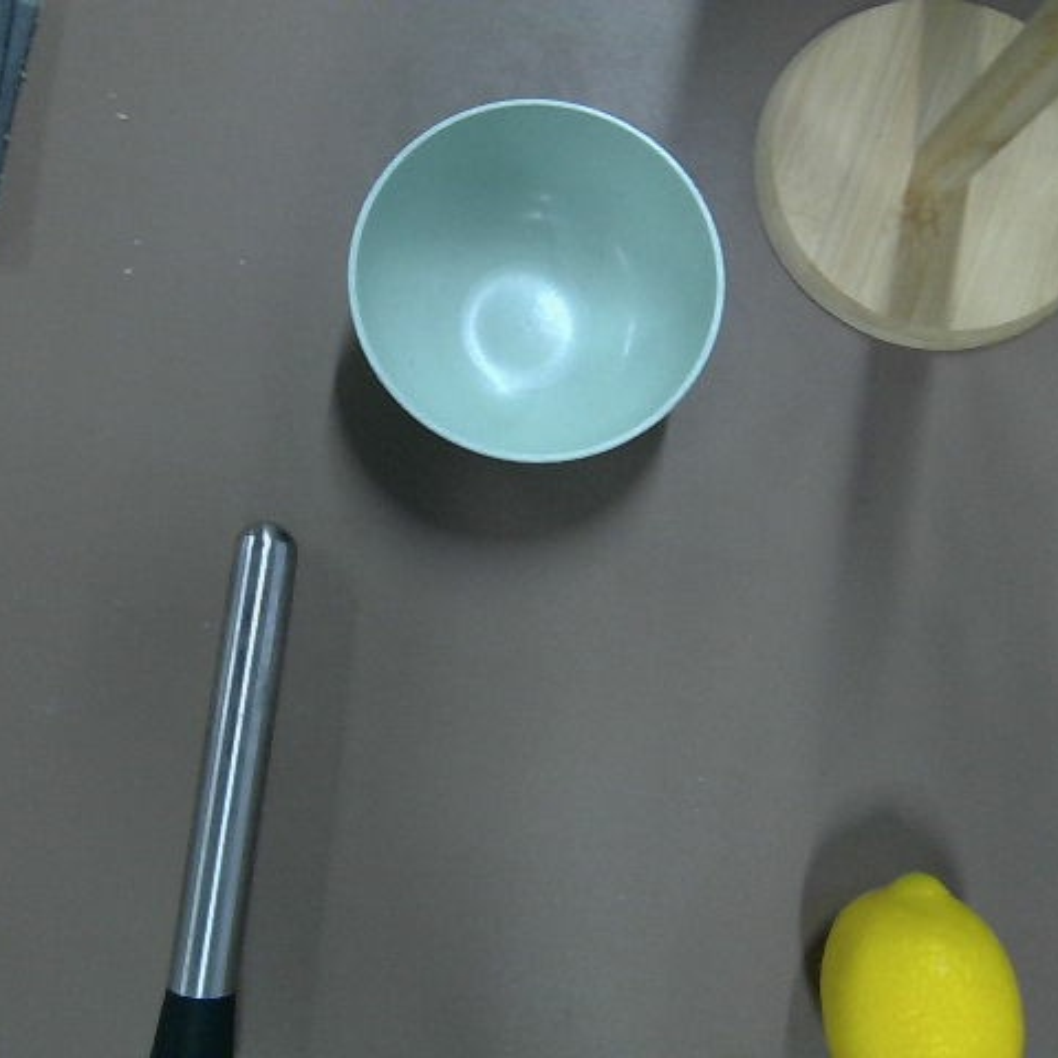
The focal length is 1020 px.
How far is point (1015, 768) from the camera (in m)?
0.40
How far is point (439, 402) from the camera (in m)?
0.38
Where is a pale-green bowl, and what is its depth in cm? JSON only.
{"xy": [536, 265], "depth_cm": 40.8}
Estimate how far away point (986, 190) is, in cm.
41.4
